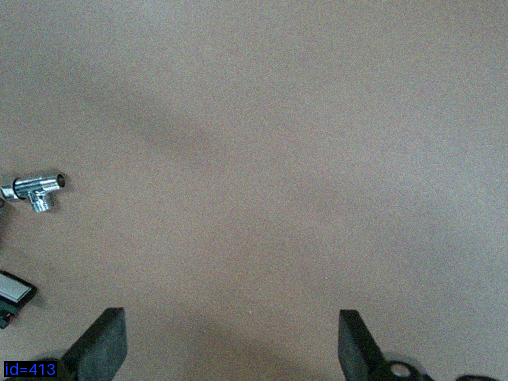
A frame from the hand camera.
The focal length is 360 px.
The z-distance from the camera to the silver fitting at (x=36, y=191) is 36.6 centimetres.
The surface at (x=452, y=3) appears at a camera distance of 32.8 centimetres.
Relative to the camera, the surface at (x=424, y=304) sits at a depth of 40.5 centimetres.
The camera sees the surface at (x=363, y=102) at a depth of 35.2 centimetres.
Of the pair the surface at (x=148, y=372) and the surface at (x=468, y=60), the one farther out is the surface at (x=148, y=372).
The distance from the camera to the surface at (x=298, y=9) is 33.3 centimetres.
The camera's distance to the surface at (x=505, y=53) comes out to 33.7 centimetres.
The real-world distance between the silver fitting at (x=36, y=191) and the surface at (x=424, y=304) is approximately 43.6 centimetres.
